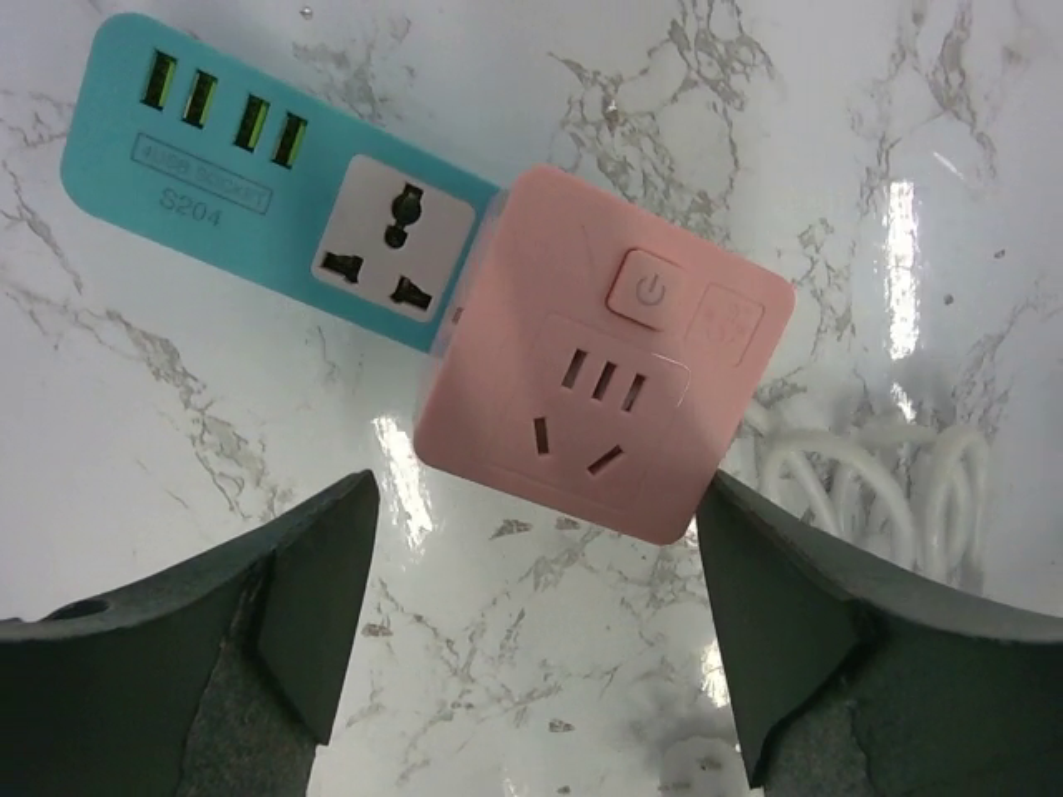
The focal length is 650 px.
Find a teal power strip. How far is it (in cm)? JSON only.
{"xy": [196, 153], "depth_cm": 15.8}
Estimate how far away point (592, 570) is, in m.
0.240
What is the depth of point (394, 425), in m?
0.215
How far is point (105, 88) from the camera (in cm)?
15.1
